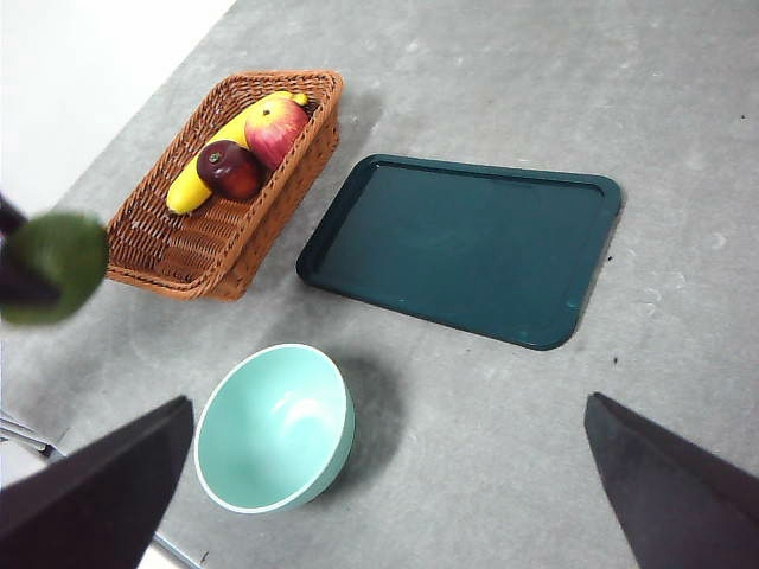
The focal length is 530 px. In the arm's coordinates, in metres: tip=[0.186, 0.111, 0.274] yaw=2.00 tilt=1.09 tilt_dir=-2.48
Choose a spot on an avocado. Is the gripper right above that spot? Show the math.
Avocado: at (51, 267)
Spot straight below the gripper: below the image
Error right in the image ≈ -0.206 m
Error up in the image ≈ 0.128 m
Image right, in the arm's axes = (cos(yaw), sin(yaw)) = (cos(2.00), sin(2.00)) = (-0.416, 0.909)
Image up, in the arm's axes = (-sin(yaw), cos(yaw)) = (-0.909, -0.416)
Move = error right × image right + error up × image up = -0.206 × (-0.416, 0.909) + 0.128 × (-0.909, -0.416) = (-0.031, -0.241) m
Target = tip + move = (0.186, 0.111) + (-0.031, -0.241) = (0.155, -0.130) m
Distance to move = √((-0.031)² + (-0.241)²) = 0.243 m
Lined up (within 0.02 m)? 0.243 ≥ 0.02, so no
